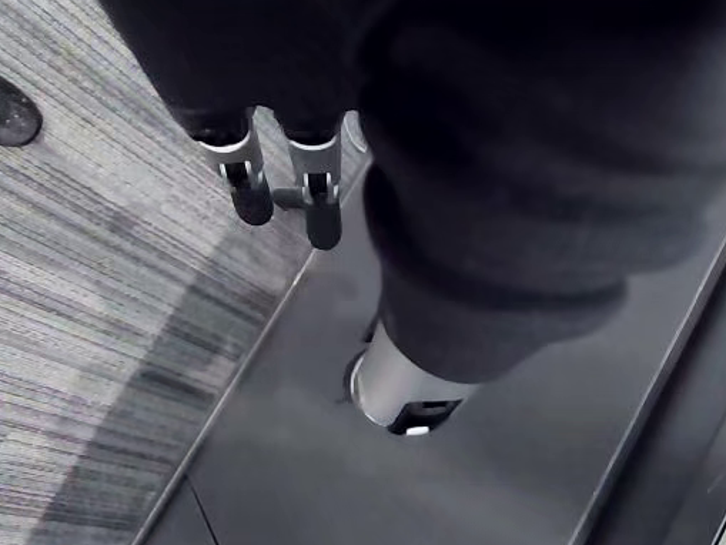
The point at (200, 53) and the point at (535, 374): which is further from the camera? point at (535, 374)
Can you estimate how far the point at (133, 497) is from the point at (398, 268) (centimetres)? 78.4
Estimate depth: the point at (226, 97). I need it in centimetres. 8.4
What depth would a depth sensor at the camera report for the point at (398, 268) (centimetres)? 7.7
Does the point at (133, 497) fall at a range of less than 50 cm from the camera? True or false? False
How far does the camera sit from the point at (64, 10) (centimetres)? 49.2
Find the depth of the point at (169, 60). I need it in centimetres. 7.6
